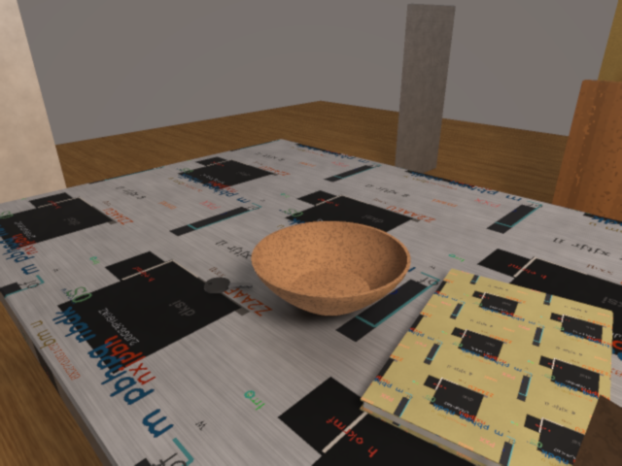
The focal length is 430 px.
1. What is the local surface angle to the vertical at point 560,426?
90°
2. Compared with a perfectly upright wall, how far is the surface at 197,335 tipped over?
90°
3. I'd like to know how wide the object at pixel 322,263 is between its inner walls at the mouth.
13.2cm
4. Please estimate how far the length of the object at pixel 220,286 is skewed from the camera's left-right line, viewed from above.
3°
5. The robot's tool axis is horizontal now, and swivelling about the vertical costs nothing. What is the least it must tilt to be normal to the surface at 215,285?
88°
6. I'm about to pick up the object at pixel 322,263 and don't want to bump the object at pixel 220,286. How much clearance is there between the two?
2.8cm
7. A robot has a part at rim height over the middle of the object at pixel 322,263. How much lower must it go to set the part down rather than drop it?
3.7cm
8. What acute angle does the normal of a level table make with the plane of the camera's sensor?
26°
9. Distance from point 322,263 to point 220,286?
10.1cm
